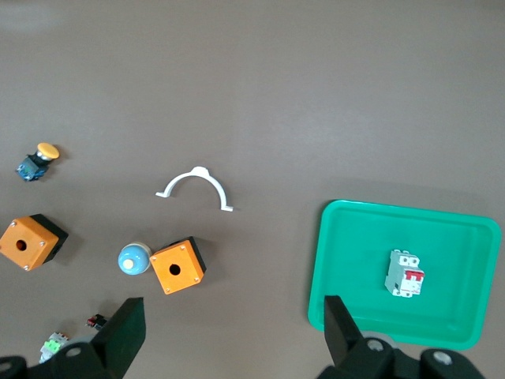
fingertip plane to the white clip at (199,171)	17.2 in
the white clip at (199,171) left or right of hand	Left
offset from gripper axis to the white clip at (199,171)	3.6 in left / 1.8 in up
